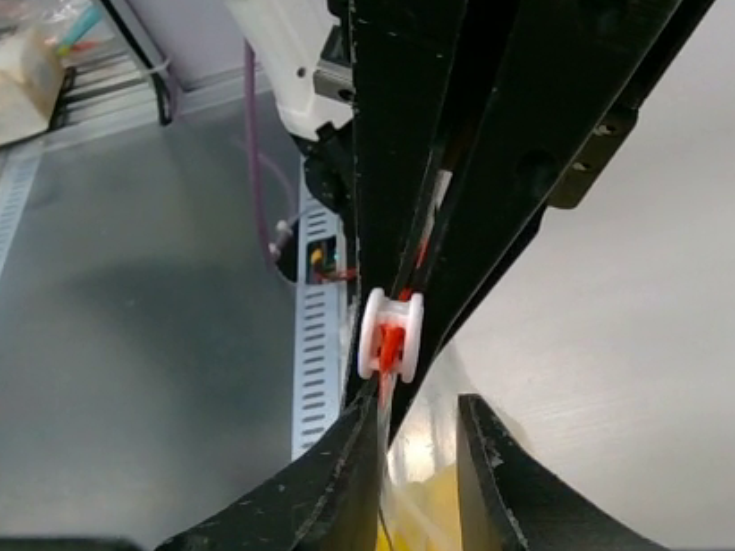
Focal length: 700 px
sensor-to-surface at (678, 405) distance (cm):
45
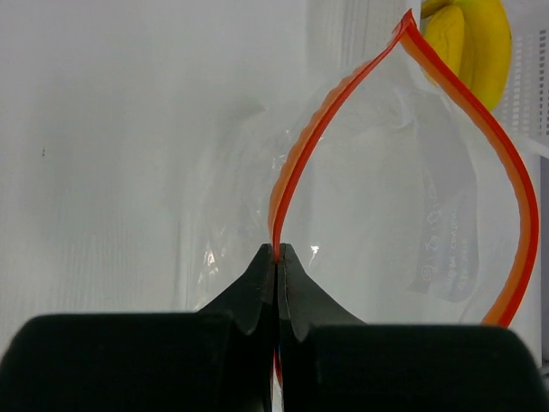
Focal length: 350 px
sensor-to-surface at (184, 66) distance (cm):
31
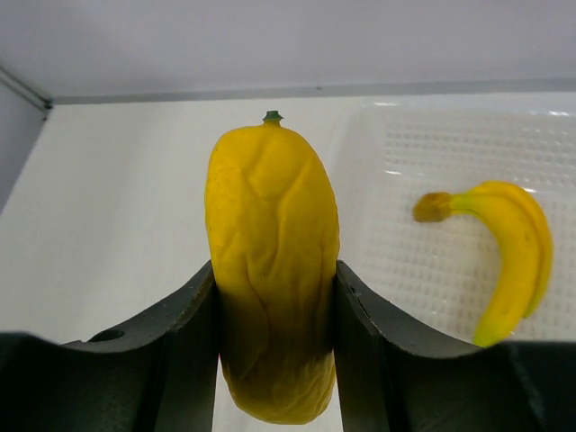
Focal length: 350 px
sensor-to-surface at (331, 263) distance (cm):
12
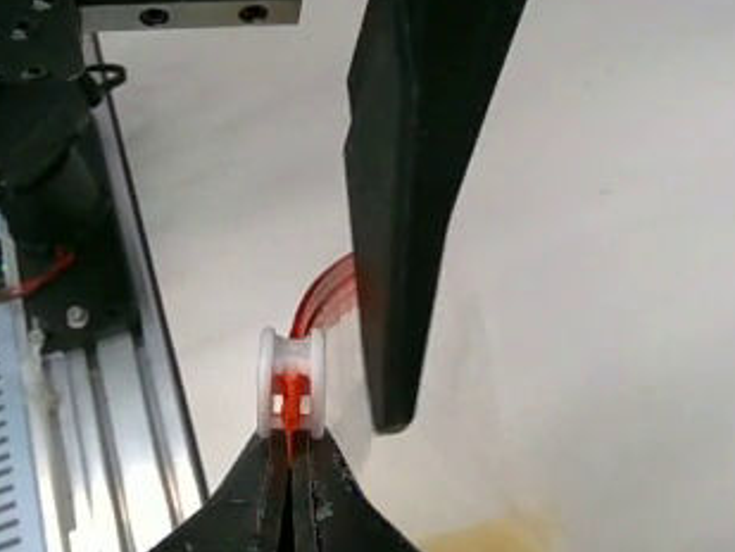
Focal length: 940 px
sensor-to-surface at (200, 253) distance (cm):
58
